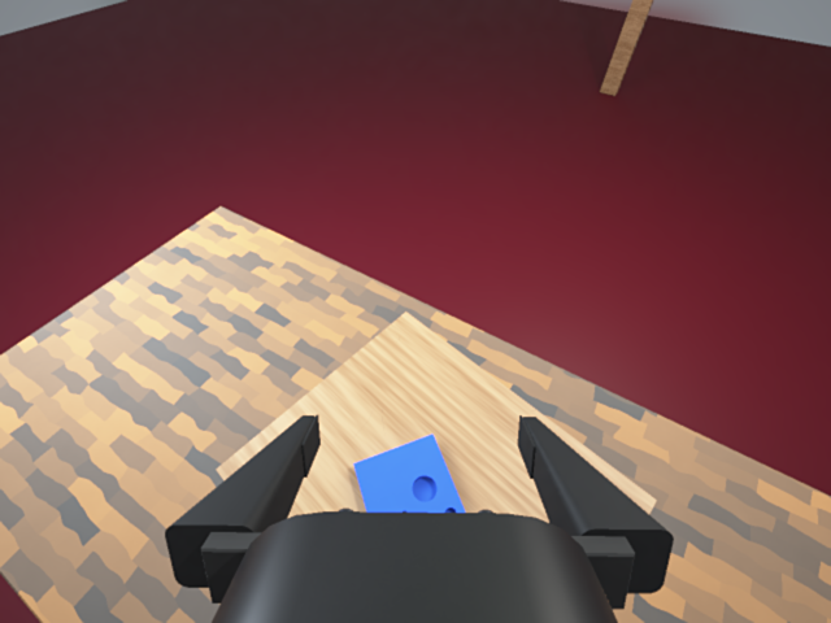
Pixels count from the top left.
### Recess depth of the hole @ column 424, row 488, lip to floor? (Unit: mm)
9

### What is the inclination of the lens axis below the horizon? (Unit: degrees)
52

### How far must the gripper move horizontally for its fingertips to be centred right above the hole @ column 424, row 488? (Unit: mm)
48

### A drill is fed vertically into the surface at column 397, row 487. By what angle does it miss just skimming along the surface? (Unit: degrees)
90

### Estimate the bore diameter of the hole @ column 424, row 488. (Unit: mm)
27

